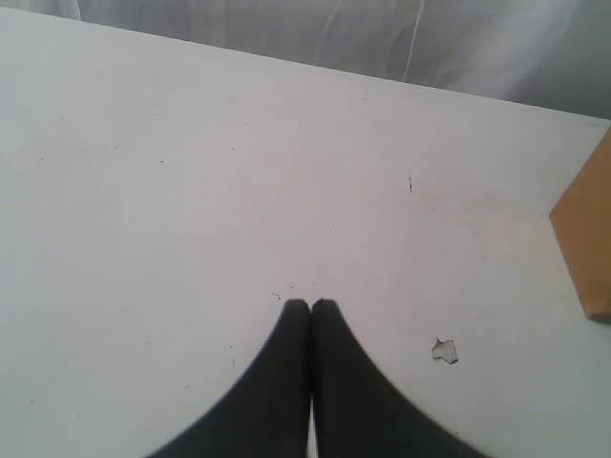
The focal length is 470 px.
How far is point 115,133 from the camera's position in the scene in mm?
522

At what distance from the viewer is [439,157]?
22.73 inches

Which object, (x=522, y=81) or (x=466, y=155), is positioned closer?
(x=466, y=155)

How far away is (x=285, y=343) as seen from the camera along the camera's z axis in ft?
0.302

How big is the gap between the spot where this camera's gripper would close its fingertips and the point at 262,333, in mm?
244

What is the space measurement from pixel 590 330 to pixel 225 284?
30.9cm

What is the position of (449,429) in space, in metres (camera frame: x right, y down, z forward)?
(0.097, 0.148, 0.317)

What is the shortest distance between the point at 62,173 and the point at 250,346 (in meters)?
0.263

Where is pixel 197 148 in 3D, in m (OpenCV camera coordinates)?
(-0.118, -0.066, 0.521)

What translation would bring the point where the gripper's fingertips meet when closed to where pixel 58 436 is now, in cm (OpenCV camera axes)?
(-14.8, 10.4, 16.3)

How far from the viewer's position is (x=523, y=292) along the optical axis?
0.424 m

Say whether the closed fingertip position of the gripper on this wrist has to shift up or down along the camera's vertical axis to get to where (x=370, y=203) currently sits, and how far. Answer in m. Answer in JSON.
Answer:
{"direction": "up", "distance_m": 0.036}

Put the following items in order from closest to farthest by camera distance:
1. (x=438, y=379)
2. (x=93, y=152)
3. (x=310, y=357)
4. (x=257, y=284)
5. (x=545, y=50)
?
(x=310, y=357)
(x=438, y=379)
(x=257, y=284)
(x=93, y=152)
(x=545, y=50)

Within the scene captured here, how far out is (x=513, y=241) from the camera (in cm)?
47.6

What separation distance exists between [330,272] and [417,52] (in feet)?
1.713

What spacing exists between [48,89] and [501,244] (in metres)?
0.546

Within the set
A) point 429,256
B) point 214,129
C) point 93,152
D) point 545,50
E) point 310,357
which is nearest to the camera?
point 310,357

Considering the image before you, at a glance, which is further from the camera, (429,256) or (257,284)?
(429,256)

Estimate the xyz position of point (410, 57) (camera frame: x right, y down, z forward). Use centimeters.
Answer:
(17.9, -25.4, 79.8)

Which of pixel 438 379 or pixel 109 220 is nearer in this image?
pixel 438 379

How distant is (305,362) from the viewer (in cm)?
8.8

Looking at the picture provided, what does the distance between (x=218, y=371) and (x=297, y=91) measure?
1.435 feet

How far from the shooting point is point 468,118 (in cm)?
66.7

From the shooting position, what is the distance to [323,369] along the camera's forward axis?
8.5cm

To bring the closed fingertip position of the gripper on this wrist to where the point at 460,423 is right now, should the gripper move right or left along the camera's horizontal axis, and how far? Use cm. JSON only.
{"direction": "right", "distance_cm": 10.5}

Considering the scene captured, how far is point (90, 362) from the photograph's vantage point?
319 millimetres

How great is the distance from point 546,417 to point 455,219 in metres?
0.206
